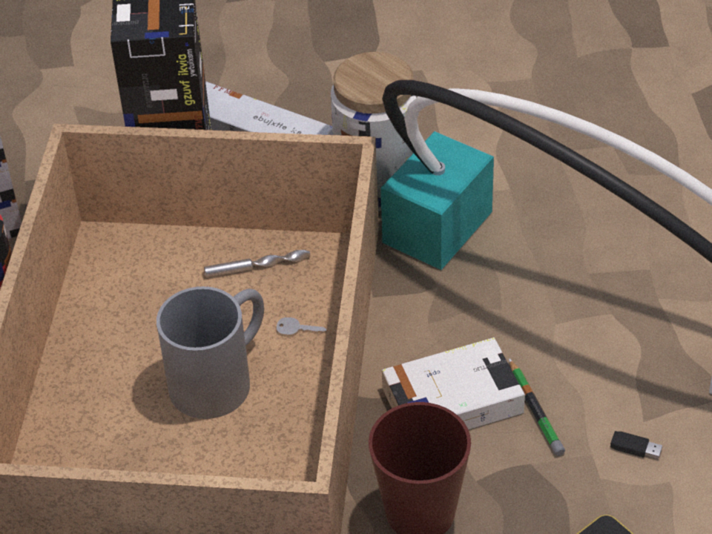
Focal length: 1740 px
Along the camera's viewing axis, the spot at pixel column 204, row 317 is 1.5 meters out.
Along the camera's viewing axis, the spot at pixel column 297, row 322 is 1.6 meters out.
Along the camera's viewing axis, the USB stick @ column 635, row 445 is 1.5 meters out.
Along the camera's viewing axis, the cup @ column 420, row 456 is 1.4 meters out.
